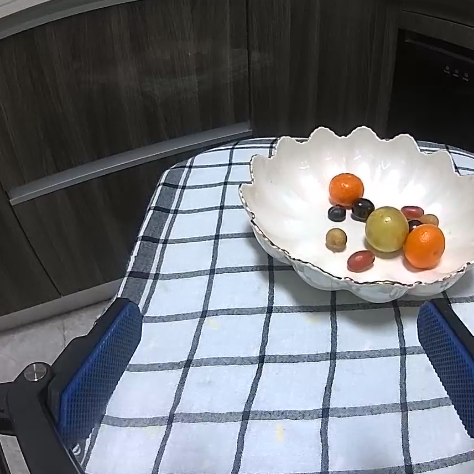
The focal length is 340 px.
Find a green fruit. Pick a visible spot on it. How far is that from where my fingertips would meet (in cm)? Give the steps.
Where the fingertips would meet: at (277, 293), depth ≈ 13.1 cm
Green fruit: at (386, 224), depth ≈ 33.0 cm
Forward = object depth − fingertip depth = 33.0 − 13.1 = 19.9 cm
Right of the fingertips ≈ 11.0 cm
Down from the fingertips ≈ -1.6 cm
Distance = √(forward² + right² + down²) = √(19.9² + 11.0² + (-1.6)²) = 22.8 cm
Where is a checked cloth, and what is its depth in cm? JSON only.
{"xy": [272, 411], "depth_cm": 22.5}
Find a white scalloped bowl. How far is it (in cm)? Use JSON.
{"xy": [284, 199], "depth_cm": 41.4}
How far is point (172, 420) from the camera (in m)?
0.213
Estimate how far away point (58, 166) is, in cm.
59.4
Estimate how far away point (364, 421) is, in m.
0.214
